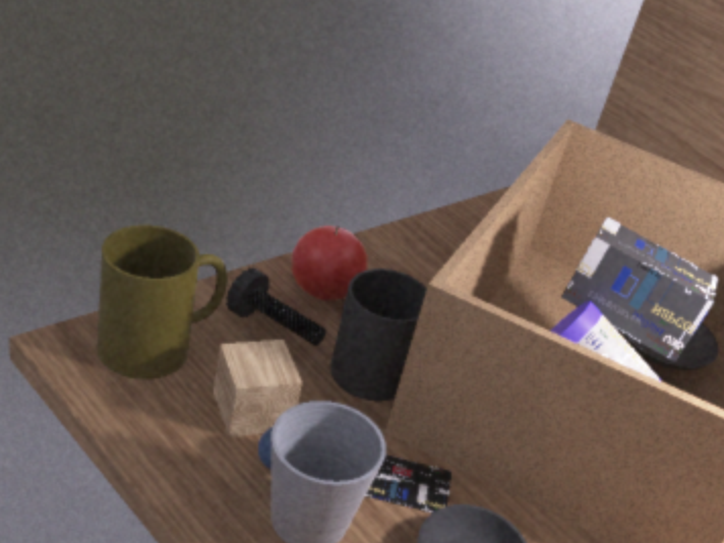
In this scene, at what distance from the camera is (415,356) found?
0.856 meters

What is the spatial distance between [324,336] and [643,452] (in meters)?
0.326

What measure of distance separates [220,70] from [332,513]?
2.201 m

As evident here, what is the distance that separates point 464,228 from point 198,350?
15.99 inches

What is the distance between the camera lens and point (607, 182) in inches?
44.44

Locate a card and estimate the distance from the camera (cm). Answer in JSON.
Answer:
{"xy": [411, 485], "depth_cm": 86.5}

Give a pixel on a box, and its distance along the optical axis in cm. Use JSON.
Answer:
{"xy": [641, 289], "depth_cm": 88.0}

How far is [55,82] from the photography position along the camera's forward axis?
256.4 cm

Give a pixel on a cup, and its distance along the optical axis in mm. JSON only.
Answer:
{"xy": [322, 454], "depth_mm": 816}

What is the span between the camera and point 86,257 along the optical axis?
6.656ft

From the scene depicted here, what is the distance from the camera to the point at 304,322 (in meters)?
0.967

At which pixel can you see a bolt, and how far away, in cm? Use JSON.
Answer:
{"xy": [257, 297], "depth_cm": 98.6}

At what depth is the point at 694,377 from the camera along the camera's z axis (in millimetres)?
1067

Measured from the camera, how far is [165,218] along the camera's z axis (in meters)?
2.189

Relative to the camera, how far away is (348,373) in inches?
36.81

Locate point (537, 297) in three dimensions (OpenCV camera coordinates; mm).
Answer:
(198, 30, 1130)

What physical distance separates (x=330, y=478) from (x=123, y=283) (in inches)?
9.22

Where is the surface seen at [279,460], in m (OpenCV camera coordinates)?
(-0.060, 0.138, 0.739)
